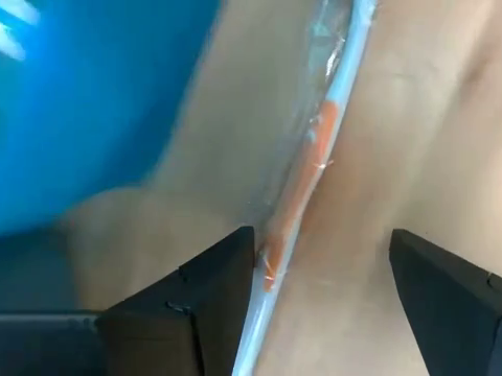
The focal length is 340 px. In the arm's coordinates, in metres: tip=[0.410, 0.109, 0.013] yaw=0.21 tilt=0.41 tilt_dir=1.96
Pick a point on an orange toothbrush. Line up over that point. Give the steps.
Orange toothbrush: at (297, 204)
Spot straight below the gripper: (325, 249)
Offset right in the image ≈ -0.009 m
Offset up in the image ≈ 0.015 m
Image right, in the arm's axes = (cos(yaw), sin(yaw)) = (cos(0.21), sin(0.21)) = (0.978, 0.208)
Image up, in the arm's axes = (-sin(yaw), cos(yaw)) = (-0.208, 0.978)
Move = offset right * image right + offset up * image up = -0.009 * (0.978, 0.208) + 0.015 * (-0.208, 0.978) = (-0.012, 0.013) m
Target = tip + move = (0.410, 0.109) + (-0.012, 0.013) = (0.398, 0.122) m
Distance to move = sqrt((-0.012)^2 + 0.013^2) = 0.018 m
Lined up before the move (within 0.02 m)? 0.018 < 0.02, so yes
